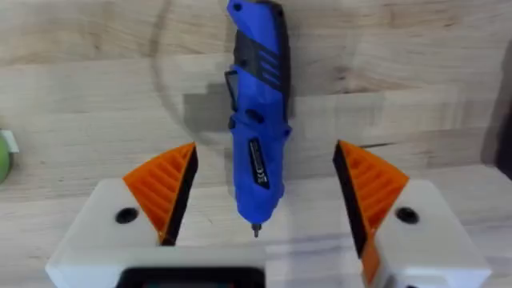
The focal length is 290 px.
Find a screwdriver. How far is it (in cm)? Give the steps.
Pixel: (258, 127)
Opposite edges: (230, 118), (287, 118)
Size in pixels = 287 − 230 = 57 px
Real size ≈ 5.0 cm
Distance = focal length × real size ÷ size in pixels = 290 × 5.0 ÷ 57 = 25.4 cm
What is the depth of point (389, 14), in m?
0.258
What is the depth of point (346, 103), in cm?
28.6
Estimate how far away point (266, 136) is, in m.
0.249
